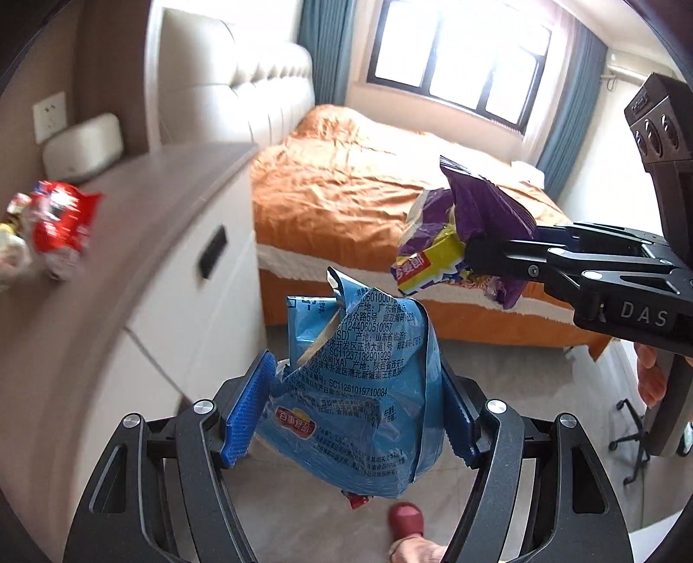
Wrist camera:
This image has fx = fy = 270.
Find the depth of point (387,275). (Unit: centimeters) 74.1 cm
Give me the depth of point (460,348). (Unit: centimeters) 109.7 cm
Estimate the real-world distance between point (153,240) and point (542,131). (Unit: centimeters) 303.7 cm
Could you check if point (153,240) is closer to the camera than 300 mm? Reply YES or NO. YES
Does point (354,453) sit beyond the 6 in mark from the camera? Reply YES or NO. NO
